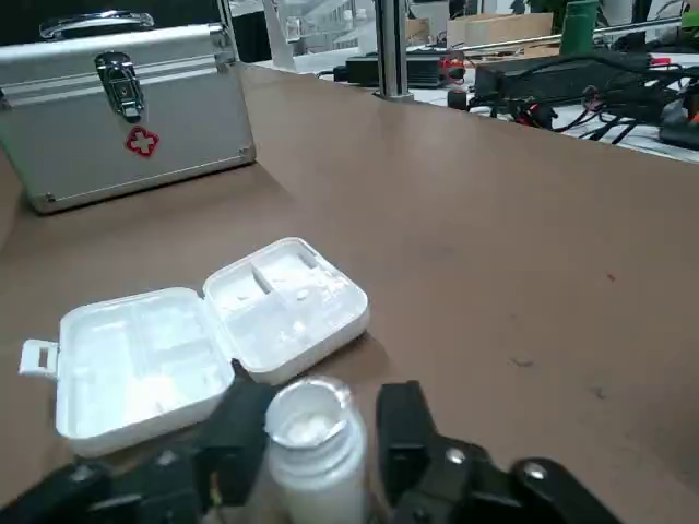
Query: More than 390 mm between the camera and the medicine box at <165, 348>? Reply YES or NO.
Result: NO
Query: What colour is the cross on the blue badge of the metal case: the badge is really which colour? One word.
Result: Red
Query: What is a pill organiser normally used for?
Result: It is used to store and sort pills.
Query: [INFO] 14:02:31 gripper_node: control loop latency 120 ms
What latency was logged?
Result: 120 ms
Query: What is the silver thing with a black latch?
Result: It is a metal first-aid case.
